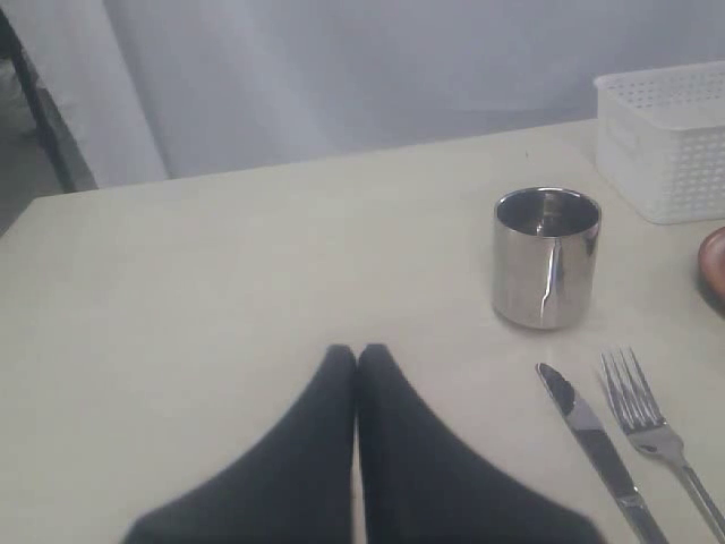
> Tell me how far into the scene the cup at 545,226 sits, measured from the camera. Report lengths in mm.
382 mm
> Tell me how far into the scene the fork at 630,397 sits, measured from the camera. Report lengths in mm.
320 mm
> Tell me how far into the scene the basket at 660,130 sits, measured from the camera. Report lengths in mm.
423 mm
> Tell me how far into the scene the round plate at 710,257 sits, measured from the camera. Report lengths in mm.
382 mm
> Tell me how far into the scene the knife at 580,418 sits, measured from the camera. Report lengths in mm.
310 mm
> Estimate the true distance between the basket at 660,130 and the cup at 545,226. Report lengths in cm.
13.0 cm
